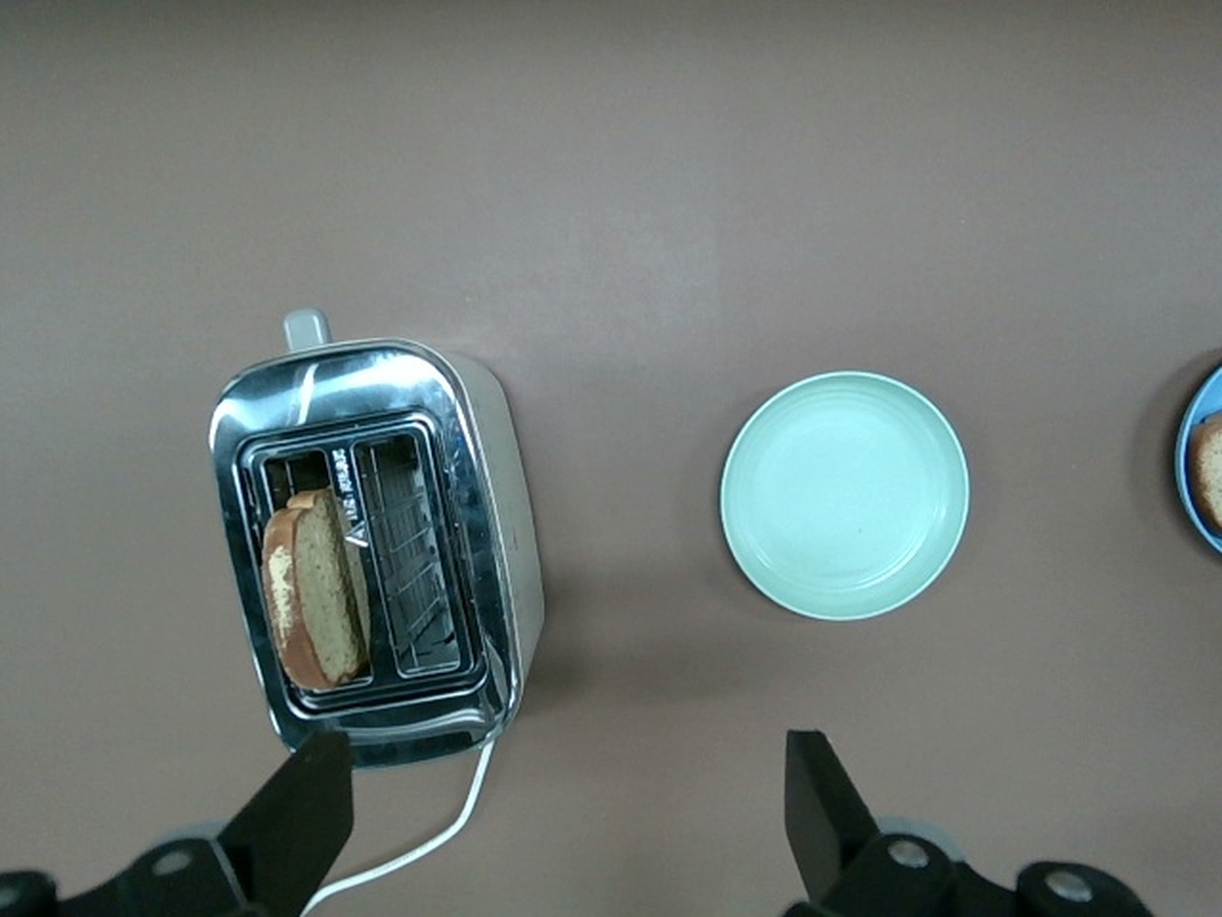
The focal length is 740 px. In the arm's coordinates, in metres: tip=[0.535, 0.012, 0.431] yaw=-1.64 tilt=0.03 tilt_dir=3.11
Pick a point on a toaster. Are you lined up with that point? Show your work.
Toaster: pixel (396, 425)
Where the gripper would land: (604, 481)
Gap right in the image ≈ -0.112 m
Gap up in the image ≈ 0.058 m
Image right, in the arm's axes = (cos(yaw), sin(yaw)) = (cos(-1.64), sin(-1.64)) = (-0.069, -0.998)
Image up, in the arm's axes = (-sin(yaw), cos(yaw)) = (0.998, -0.069)
Move = gap right × image right + gap up × image up = -0.112 × (-0.069, -0.998) + 0.058 × (0.998, -0.069) = (0.066, 0.108) m
Target = tip + move = (0.535, 0.012) + (0.066, 0.108) = (0.601, 0.120) m
Distance to move = √(0.066² + 0.108²) = 0.127 m
Lined up (within 0.02 m)? 0.127 ≥ 0.02, so no
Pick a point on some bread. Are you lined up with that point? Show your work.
Bread: pixel (312, 597)
Where the gripper would land: (604, 481)
Gap right in the image ≈ -0.151 m
Gap up in the image ≈ -0.030 m
Image right, in the arm's axes = (cos(yaw), sin(yaw)) = (cos(-1.64), sin(-1.64)) = (-0.069, -0.998)
Image up, in the arm's axes = (-sin(yaw), cos(yaw)) = (0.998, -0.069)
Move = gap right × image right + gap up × image up = -0.151 × (-0.069, -0.998) + (-0.030) × (0.998, -0.069) = (-0.020, 0.153) m
Target = tip + move = (0.535, 0.012) + (-0.020, 0.153) = (0.515, 0.165) m
Distance to move = √((-0.020)² + 0.153²) = 0.154 m
Lined up (within 0.02 m)? 0.154 ≥ 0.02, so no
